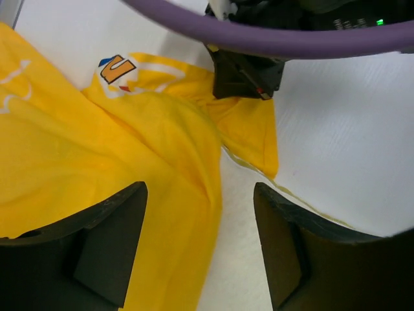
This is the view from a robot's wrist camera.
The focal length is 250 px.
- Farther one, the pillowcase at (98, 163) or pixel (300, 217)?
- The pillowcase at (98, 163)
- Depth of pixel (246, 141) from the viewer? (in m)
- 0.337 m
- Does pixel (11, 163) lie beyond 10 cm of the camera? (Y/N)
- Y
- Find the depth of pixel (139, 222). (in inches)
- 5.2 in
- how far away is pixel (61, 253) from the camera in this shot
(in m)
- 0.063 m
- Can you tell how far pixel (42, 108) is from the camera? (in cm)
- 32.0 cm
